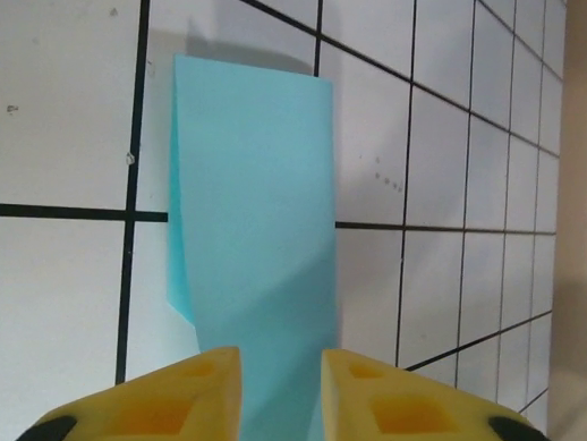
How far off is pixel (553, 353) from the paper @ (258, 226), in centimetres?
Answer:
60.6 cm.
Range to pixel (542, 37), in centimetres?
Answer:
52.4 cm.
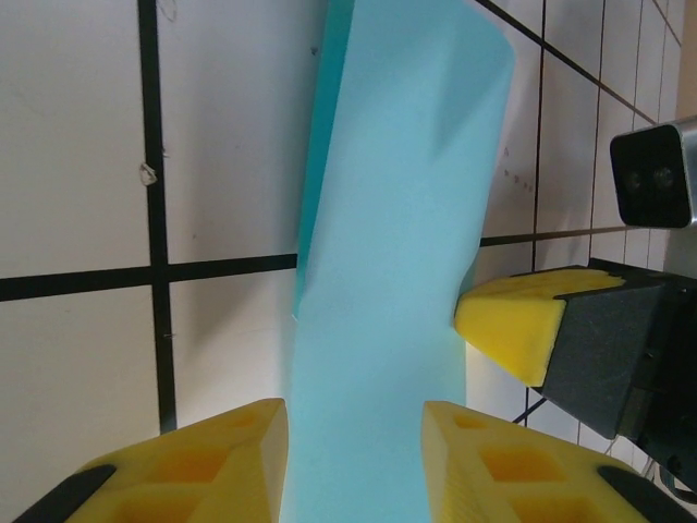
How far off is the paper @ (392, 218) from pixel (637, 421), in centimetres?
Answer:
12.2 cm.
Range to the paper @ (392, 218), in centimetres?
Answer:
14.3 cm.
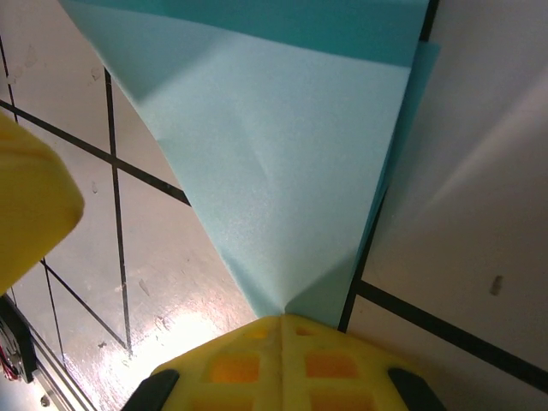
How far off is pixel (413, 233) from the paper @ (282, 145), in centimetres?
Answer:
3.2 cm.
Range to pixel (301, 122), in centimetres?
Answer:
7.0 cm.
